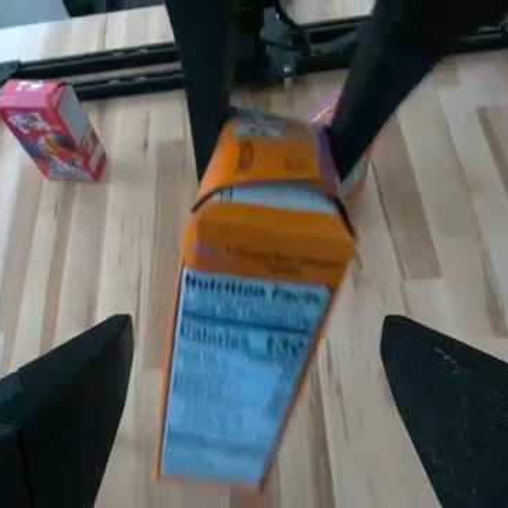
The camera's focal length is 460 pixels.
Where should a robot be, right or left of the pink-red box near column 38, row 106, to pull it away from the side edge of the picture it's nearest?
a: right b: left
a
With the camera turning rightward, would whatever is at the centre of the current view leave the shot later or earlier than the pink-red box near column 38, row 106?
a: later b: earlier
a
